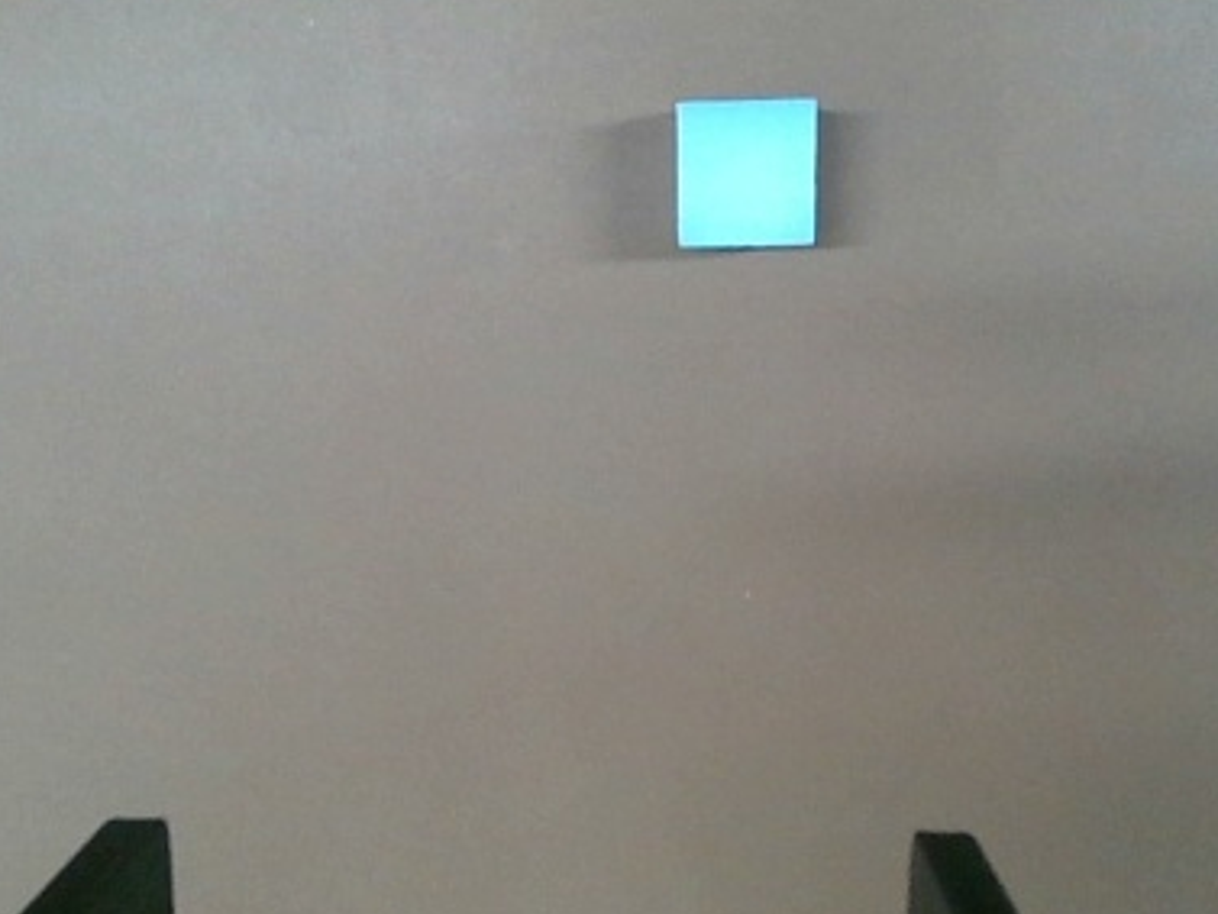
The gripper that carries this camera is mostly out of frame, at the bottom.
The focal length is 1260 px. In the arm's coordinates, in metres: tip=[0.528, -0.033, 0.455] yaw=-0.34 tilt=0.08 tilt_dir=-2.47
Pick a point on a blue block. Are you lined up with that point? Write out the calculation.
Blue block: at (744, 150)
Going straight down, the gripper lands at: (638, 415)
Error right in the picture: about 0.049 m
Error up in the picture: about 0.121 m
Picture right, in the arm's axes = (cos(yaw), sin(yaw)) = (cos(-0.34), sin(-0.34)) = (0.943, -0.333)
Picture up, in the arm's axes = (-sin(yaw), cos(yaw)) = (0.333, 0.943)
Move = error right * picture right + error up * picture up = 0.049 * (0.943, -0.333) + 0.121 * (0.333, 0.943) = (0.086, 0.098) m
Goal = tip + move = (0.528, -0.033) + (0.086, 0.098) = (0.614, 0.065) m
Distance to move = sqrt(0.086^2 + 0.098^2) = 0.130 m
Lined up (within 0.02 m)? 0.130 >= 0.02, so no
